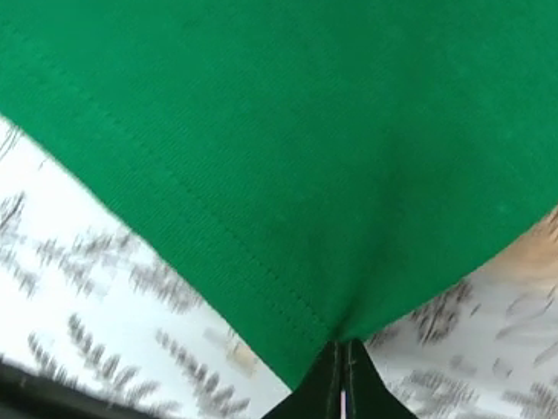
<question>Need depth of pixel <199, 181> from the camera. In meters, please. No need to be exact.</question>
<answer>0.15 m</answer>
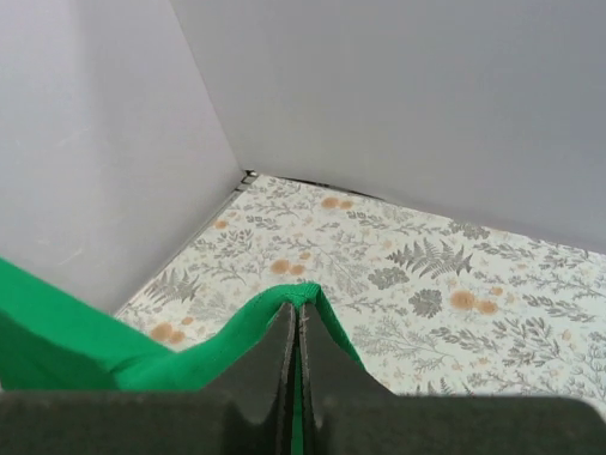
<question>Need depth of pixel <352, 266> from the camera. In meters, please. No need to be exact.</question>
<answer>0.90 m</answer>
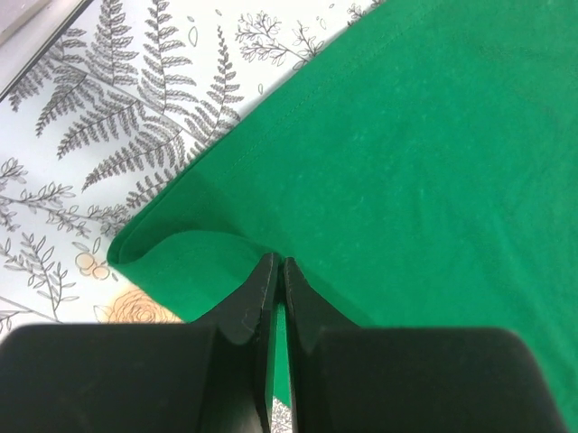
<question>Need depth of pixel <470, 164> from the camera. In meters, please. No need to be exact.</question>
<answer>0.24 m</answer>
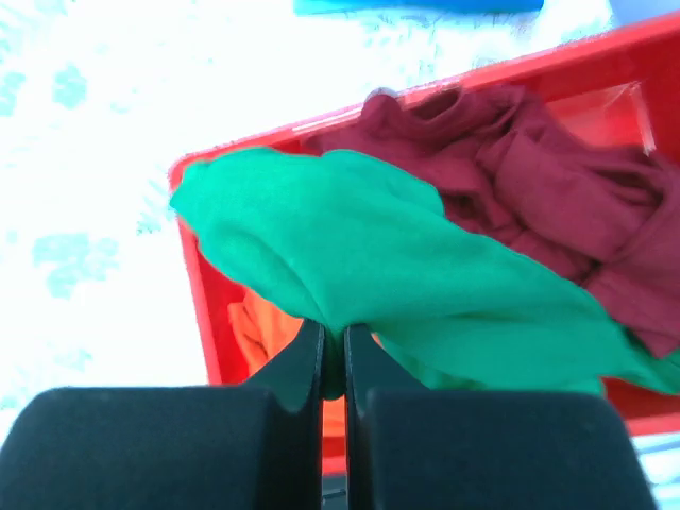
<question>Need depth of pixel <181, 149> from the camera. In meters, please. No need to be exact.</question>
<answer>0.45 m</answer>
